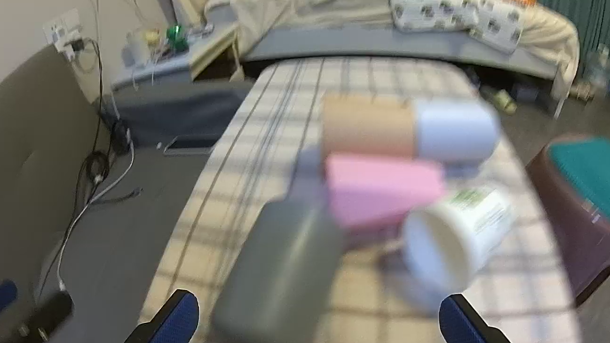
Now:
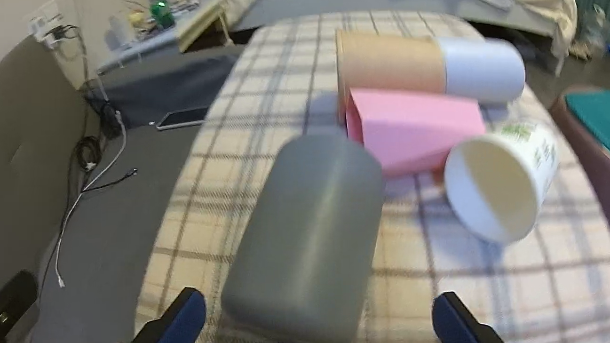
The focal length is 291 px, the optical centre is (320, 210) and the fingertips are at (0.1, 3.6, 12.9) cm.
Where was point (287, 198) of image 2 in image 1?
[263, 248]
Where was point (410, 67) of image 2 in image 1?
[385, 133]
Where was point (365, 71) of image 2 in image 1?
[344, 137]
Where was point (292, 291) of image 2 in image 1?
[264, 319]
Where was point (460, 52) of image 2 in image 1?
[435, 117]
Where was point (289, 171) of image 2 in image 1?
[267, 227]
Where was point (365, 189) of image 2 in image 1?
[326, 248]
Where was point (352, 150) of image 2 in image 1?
[318, 217]
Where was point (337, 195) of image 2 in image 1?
[303, 252]
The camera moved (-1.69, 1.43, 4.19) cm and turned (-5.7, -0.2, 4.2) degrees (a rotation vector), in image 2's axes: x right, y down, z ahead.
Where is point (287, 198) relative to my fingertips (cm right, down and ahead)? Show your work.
Match in image 1: (263, 248)
Lens distortion: small
Corrected for the turn = (263, 248) rotated by (5.7, 0.2, -4.2) degrees = (266, 223)
Parallax in y = 223 − 198 = 25 px
Pixels from centre = 223 − 210 = 13 px
Depth = (focal length × move down − pixels from centre × move ahead) / parallax = (291 × 1.43 − 13 × 4.19) / 25 = (416.13 − 54.47) / 25 = 361.66 / 25 = 14.5 cm
Right of the camera = (x − centre x) × depth / focal length = (287 − 320) × 14.5 / 291 = -1.6 cm
Down from the camera = (y − centre y) × depth / focal length = (198 − 210) × 14.5 / 291 = -0.6 cm
Offset = (right, down, depth) − fingertips = (-1.6, -0.6, 14.5) − (0.1, 3.6, 12.9) = (-1.7, -4.2, 1.6) cm
Would closing now pinch that exact spot? no
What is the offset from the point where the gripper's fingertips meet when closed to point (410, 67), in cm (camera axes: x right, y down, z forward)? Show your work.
Match in image 1: (385, 133)
Lens distortion: too large to triangulate
Estimated depth ≈ 19.7 cm
Right of the camera ≈ 7.0 cm
Down from the camera ≈ -11.1 cm
Offset = (right, down, depth) − fingertips = (7.0, -11.1, 19.7) − (0.1, 3.6, 12.9) = (6.9, -14.7, 6.8) cm
Would closing now pinch that exact spot? no
